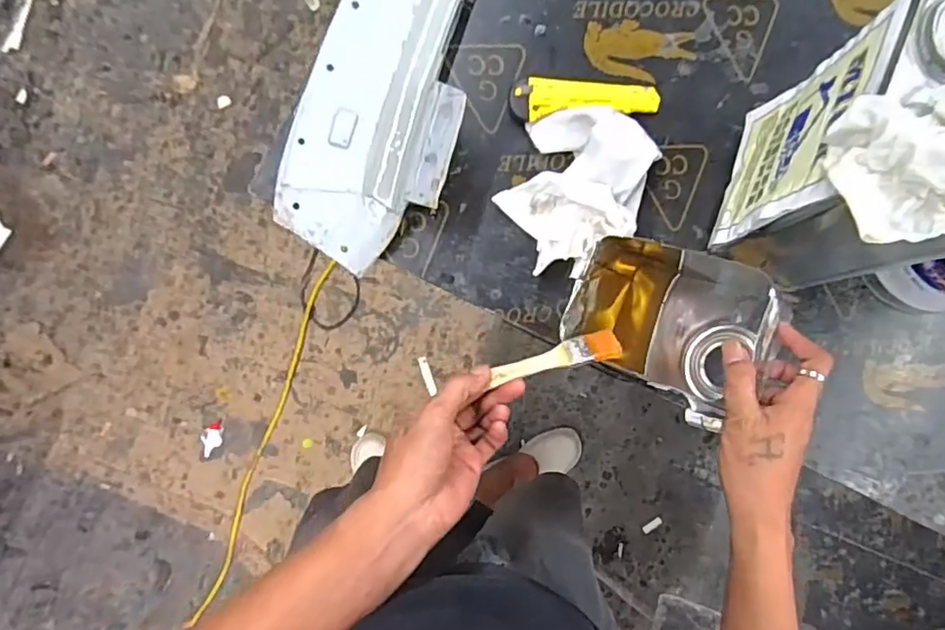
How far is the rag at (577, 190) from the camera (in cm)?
55.1
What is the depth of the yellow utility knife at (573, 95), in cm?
56.1
